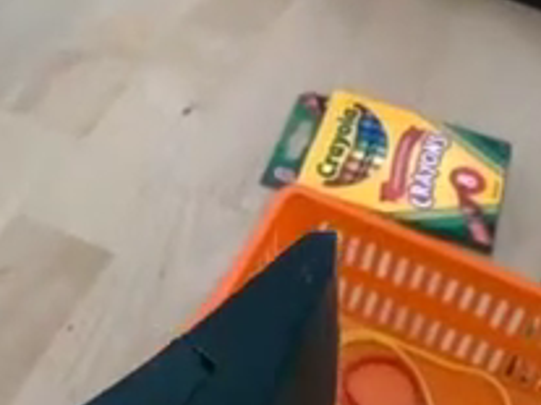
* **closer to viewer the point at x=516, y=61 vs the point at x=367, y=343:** the point at x=367, y=343
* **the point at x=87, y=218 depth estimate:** 39.2 cm
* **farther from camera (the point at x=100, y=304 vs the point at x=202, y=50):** the point at x=202, y=50
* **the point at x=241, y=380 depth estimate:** 7.0 cm
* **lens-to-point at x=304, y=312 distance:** 8.3 cm
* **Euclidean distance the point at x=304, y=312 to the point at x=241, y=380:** 1.5 cm
